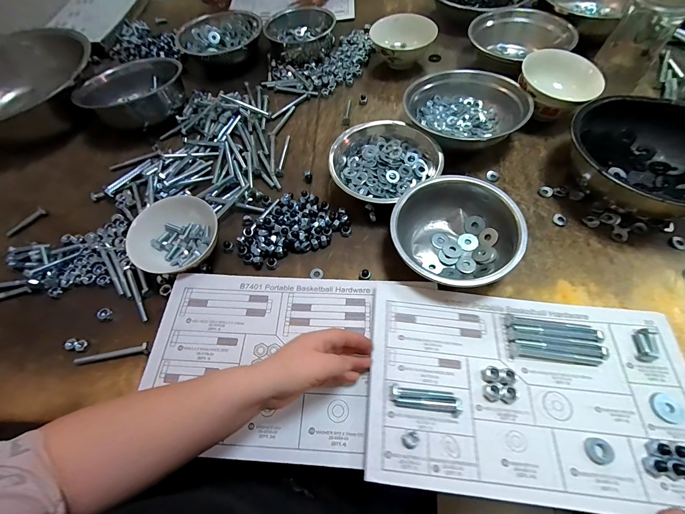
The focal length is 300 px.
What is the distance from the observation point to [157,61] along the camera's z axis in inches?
28.13

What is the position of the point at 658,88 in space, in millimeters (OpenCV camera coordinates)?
(656, -351, 628)

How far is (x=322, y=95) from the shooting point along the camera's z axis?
698 mm

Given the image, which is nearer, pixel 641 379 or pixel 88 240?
pixel 641 379

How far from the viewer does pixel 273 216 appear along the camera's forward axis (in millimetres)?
506

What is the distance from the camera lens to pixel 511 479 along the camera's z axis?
31.5 cm

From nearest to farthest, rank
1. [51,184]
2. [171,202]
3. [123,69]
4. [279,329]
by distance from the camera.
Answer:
[279,329] < [171,202] < [51,184] < [123,69]

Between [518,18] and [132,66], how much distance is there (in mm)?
888

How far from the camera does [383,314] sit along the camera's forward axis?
15.76 inches

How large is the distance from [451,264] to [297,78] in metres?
0.588

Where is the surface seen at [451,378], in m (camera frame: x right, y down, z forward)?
(0.130, 0.146, 0.362)

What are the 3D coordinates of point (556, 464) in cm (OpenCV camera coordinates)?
(22.8, 22.1, 32.2)

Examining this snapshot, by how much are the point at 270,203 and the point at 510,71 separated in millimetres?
619

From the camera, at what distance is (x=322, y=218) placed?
50.9cm

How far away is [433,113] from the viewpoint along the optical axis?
62.0cm

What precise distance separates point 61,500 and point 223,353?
0.195 meters

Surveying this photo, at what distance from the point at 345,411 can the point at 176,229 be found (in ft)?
1.261

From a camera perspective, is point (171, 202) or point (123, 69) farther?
point (123, 69)

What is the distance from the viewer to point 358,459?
330 millimetres

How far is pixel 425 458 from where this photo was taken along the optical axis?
32.2 cm

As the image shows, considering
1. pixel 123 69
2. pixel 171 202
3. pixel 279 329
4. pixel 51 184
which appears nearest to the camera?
pixel 279 329

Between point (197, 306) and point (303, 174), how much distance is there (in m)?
0.302
